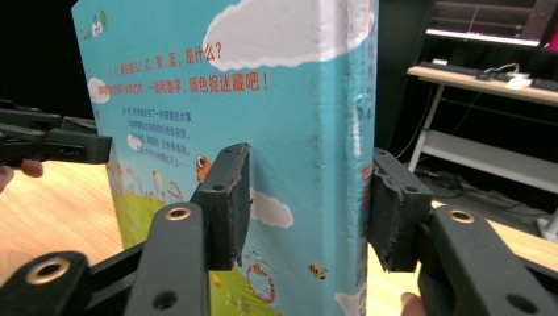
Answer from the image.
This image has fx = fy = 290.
Operator: How far into the scene is pixel <552, 224>, counting from the camera? [centimetres] Answer in JSON.
Robot: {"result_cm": 145.7}
Operator: Measure how far pixel <552, 224> and pixel <258, 242> are from each other. [centimetres] Answer in JSON.
Robot: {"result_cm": 197.1}
Operator: Please report the distance between the lens and pixel <177, 49>. [centimetres] Answer in JSON.
Robot: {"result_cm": 13.6}
Operator: How far do you reckon pixel <177, 49> is from pixel <519, 113>? [centimetres] Answer in JSON.
Robot: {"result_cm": 190.6}
Operator: Say the depth of pixel <258, 242>. [centimetres] Answer in JSON.
Robot: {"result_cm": 11.4}
Operator: If you stretched a string from pixel <225, 250> straight to pixel <482, 80>, how long would it be? [centimetres] Answer in JSON.
Robot: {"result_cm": 151.8}
Operator: So is pixel <482, 80> further from the camera than 200 cm, would you say? Answer in JSON.
Robot: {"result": false}
